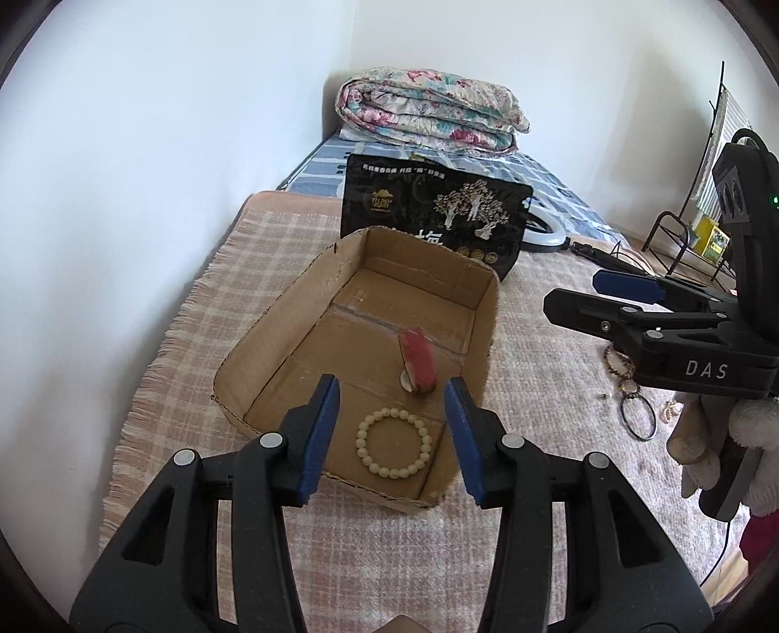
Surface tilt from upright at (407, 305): 87°
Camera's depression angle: 46°
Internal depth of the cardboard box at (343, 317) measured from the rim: 6 cm
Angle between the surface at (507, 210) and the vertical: 8°
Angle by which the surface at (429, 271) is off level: 82°
